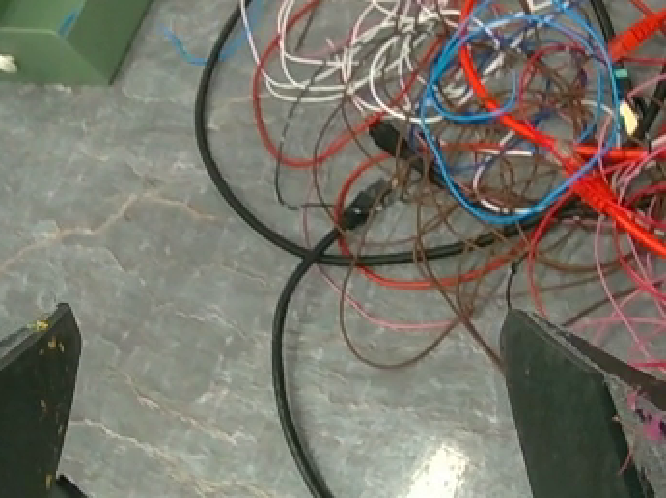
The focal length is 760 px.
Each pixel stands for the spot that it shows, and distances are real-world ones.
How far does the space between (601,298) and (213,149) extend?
0.897 feet

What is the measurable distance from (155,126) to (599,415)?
0.490 metres

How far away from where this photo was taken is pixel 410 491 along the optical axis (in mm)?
371

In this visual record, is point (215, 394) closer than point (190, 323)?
Yes

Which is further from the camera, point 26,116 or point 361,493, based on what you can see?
point 26,116

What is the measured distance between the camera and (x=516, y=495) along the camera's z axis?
35.2cm

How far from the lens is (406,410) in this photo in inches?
15.28

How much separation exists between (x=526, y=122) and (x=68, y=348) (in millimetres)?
329

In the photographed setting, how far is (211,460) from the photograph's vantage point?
16.48 inches

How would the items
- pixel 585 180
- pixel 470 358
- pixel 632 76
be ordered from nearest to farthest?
pixel 585 180 → pixel 470 358 → pixel 632 76

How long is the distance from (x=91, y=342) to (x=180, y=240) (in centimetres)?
8.8

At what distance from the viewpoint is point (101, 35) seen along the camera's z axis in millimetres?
570

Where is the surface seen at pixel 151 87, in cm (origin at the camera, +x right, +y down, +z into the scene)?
(-14.0, -12.4, 57.1)

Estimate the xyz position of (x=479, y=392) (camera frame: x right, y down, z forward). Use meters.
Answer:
(0.072, 0.071, 0.378)

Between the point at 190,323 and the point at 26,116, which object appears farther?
the point at 26,116

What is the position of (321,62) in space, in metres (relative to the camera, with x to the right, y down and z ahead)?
(-0.008, -0.126, 0.506)

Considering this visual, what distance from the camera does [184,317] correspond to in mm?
467

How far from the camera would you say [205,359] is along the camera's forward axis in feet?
1.468

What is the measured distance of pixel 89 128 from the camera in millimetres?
579

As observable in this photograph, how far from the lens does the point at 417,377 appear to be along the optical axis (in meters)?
0.393

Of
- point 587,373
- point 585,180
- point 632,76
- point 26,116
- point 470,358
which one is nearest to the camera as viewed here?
point 587,373

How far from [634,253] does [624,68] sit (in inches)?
4.21

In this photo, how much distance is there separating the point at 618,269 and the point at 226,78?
0.305 meters
